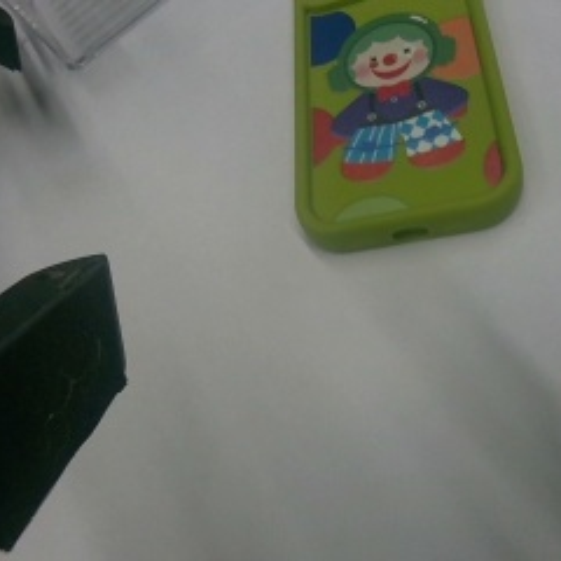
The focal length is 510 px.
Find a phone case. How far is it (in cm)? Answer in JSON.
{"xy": [407, 155], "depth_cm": 17.2}
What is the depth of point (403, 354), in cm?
15.6
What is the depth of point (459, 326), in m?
0.155
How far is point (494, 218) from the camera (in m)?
0.161
